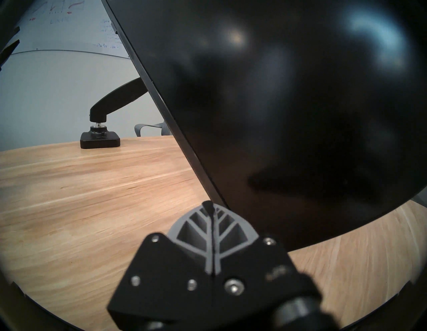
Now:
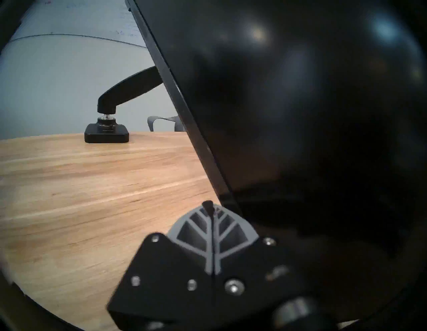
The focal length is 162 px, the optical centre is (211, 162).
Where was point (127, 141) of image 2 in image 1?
[118, 145]
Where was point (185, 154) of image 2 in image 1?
[171, 153]
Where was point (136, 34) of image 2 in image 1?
[119, 45]
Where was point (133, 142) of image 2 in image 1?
[124, 146]
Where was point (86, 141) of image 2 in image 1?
[82, 147]
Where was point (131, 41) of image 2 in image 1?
[113, 53]
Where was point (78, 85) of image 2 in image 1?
[65, 99]
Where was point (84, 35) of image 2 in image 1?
[68, 49]
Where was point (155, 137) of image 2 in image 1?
[144, 141]
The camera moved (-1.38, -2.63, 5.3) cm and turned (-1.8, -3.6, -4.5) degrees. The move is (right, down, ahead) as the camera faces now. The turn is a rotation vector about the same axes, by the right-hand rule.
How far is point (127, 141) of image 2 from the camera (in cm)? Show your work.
Match in image 1: (118, 145)
Lens distortion: small
Without the rotation = (118, 145) rotated by (1.8, 3.6, 4.5) degrees = (132, 134)
Disparity in y = 134 - 141 = -7 px, too small to triangulate
Estimated depth ~ 38.4 cm
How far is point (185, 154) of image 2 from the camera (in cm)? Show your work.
Match in image 1: (171, 153)
Lens distortion: small
Without the rotation = (171, 153) rotated by (1.8, 3.6, 4.5) degrees = (183, 145)
Disparity in y = 145 - 154 = -9 px, too small to triangulate
Estimated depth ~ 38.2 cm
